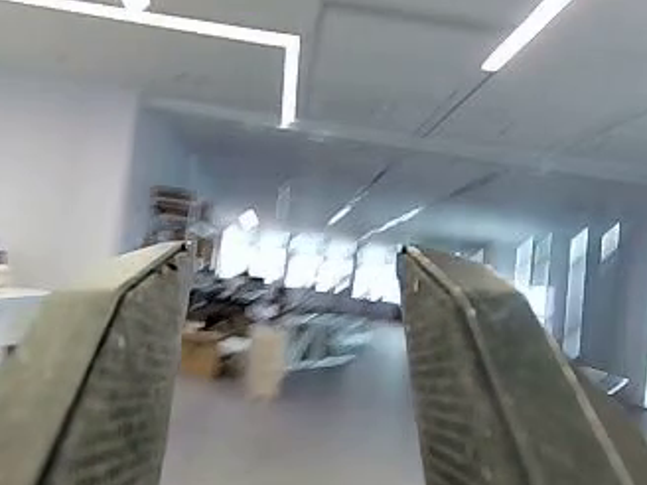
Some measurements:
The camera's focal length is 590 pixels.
Q1. Compute the depth of the spot at pixel column 490, row 434 in camera coordinates.
[1] 3.0 centimeters
[2] 12.3 centimeters
[3] 1.5 centimeters
[4] 6.0 centimeters
A1. [4] 6.0 centimeters

Q2. The spot at pixel column 162, row 340: how much farther than the spot at pixel column 44, row 383?
[1] 3.8 centimeters
[2] 6.8 centimeters
[3] 2.1 centimeters
A2. [3] 2.1 centimeters

Q3. If I'm looking through this camera, how far away is the spot at pixel column 137, row 310?
[1] 4.8 centimeters
[2] 3.1 centimeters
[3] 11.3 centimeters
[4] 7.3 centimeters
A3. [4] 7.3 centimeters

Q4. At what distance from the camera does the spot at pixel column 573, row 367 appear?
[1] 12.9 centimeters
[2] 26.4 centimeters
[3] 54.2 centimeters
[4] 6.3 centimeters
A4. [4] 6.3 centimeters

Q5. The spot at pixel column 44, row 383 is how far from the spot at pixel column 573, row 367?
[1] 9.4 centimeters
[2] 5.4 centimeters
[3] 16.3 centimeters
A5. [2] 5.4 centimeters

